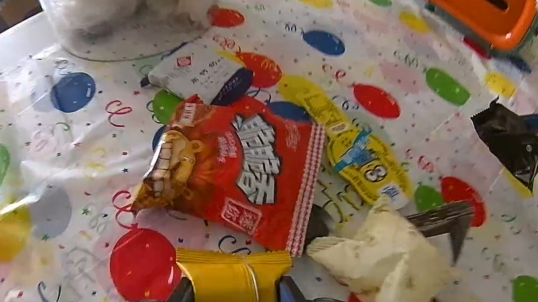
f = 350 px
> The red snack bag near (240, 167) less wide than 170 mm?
yes
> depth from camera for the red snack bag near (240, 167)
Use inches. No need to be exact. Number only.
8
